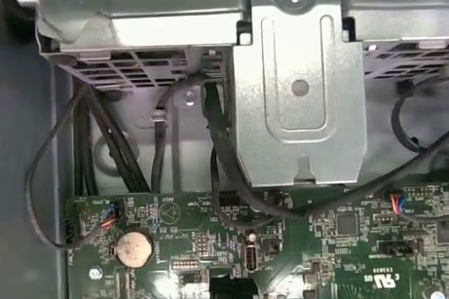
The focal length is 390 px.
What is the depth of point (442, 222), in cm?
22.5
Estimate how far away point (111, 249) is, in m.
0.22
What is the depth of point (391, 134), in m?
0.24
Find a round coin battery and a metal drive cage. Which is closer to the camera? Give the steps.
Round coin battery: at (133, 246), depth: about 21.9 cm
Metal drive cage: at (298, 54), depth: about 14.3 cm
Compare the depths: 14.3 < 21.9
Answer: metal drive cage
